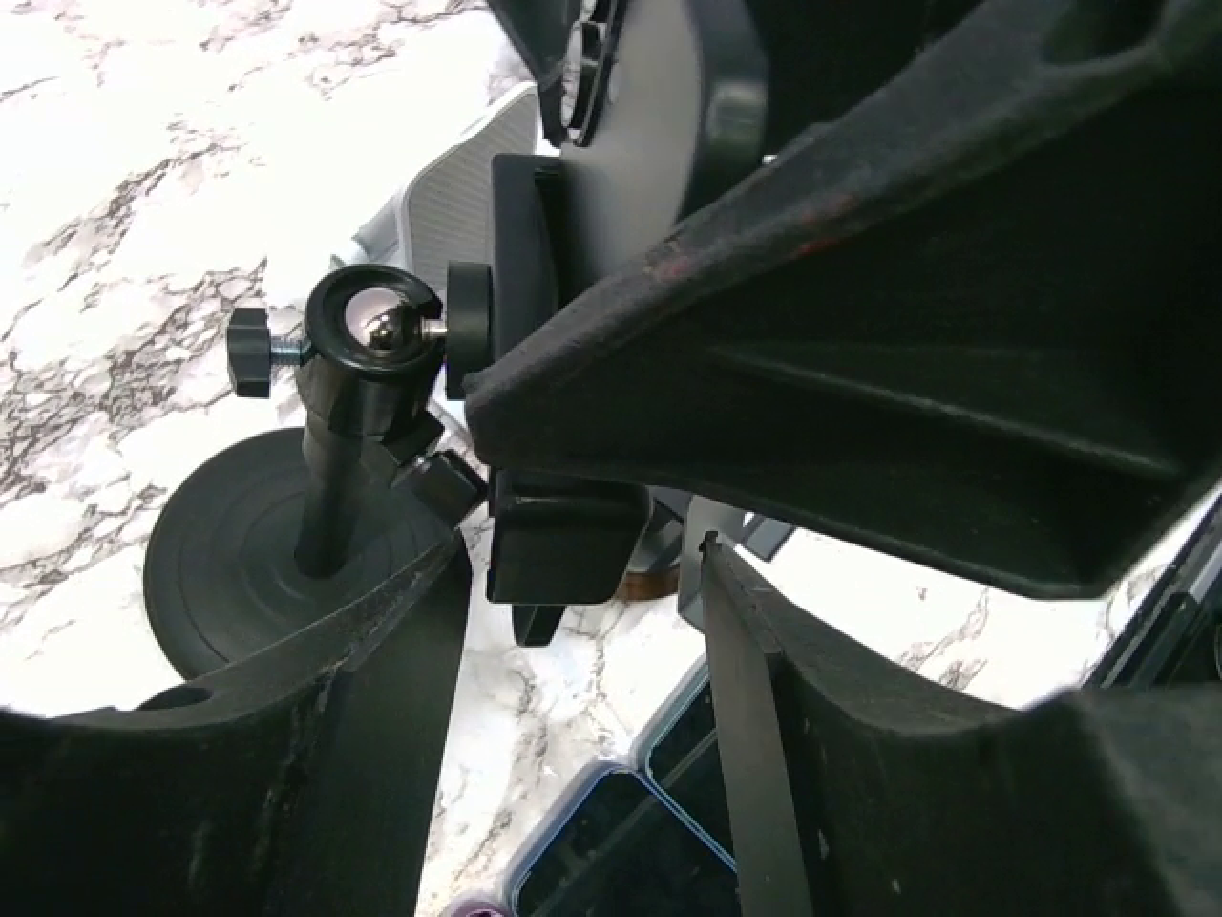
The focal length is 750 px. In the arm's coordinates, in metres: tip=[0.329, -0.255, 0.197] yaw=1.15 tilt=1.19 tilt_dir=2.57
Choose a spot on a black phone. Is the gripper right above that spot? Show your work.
Black phone: at (625, 854)
Spot straight below the gripper: (584, 561)
Offset right in the image ≈ 0.075 m
Offset up in the image ≈ -0.089 m
Image right, in the arm's axes = (cos(yaw), sin(yaw)) = (cos(1.15), sin(1.15)) = (0.408, 0.913)
Image up, in the arm's axes = (-sin(yaw), cos(yaw)) = (-0.913, 0.408)
Move = offset right × image right + offset up × image up = 0.075 × (0.408, 0.913) + (-0.089) × (-0.913, 0.408) = (0.112, 0.032) m
New position = tip + move = (0.329, -0.255) + (0.112, 0.032) = (0.441, -0.223) m
Distance to move = √(0.112² + 0.032²) = 0.116 m
Lined up (within 0.02 m)? 0.116 ≥ 0.02, so no
